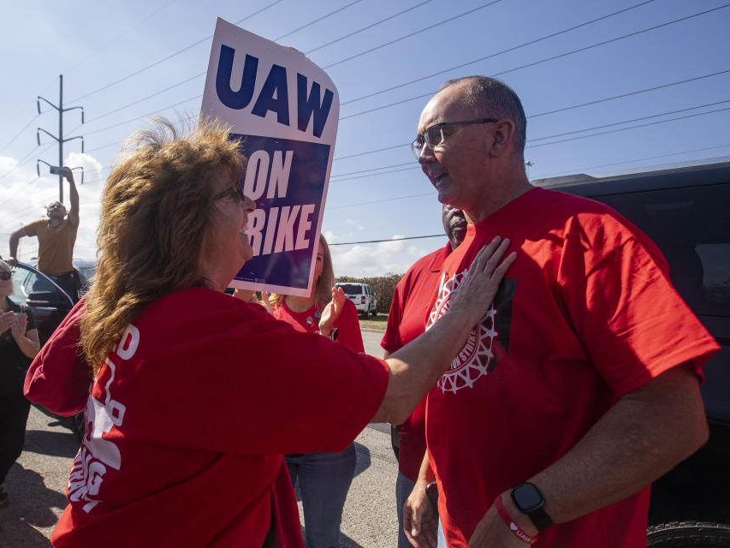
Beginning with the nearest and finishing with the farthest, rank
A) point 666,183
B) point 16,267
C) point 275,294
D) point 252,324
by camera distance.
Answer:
1. point 252,324
2. point 666,183
3. point 275,294
4. point 16,267

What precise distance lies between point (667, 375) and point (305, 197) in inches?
62.2

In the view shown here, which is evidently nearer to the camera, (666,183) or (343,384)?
(343,384)

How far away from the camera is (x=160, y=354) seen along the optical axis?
109cm

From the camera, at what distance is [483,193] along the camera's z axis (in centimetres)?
165

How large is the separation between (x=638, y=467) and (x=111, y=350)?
4.15 feet

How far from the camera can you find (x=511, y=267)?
4.43ft

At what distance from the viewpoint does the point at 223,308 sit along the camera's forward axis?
3.75 ft

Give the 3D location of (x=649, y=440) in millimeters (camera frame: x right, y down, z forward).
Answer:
(611, 357, 1039)

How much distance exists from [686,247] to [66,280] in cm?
684

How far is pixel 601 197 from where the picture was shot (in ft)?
7.39

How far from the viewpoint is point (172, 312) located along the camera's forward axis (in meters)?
1.15

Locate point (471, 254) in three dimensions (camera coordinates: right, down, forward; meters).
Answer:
(0.35, -0.06, 1.58)

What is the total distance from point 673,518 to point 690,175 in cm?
136

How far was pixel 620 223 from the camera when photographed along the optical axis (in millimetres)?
1220

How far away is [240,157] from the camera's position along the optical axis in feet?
4.91

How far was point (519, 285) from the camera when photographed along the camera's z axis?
1.30 m

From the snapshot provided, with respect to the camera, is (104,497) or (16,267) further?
(16,267)

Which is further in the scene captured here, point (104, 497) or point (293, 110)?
point (293, 110)

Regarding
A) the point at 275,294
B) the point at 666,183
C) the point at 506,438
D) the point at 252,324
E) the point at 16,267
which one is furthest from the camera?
the point at 16,267

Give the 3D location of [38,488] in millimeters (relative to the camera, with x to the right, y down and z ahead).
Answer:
(-2702, 1776, 3957)

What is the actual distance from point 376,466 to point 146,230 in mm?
3770

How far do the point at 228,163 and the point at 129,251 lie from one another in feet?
1.23
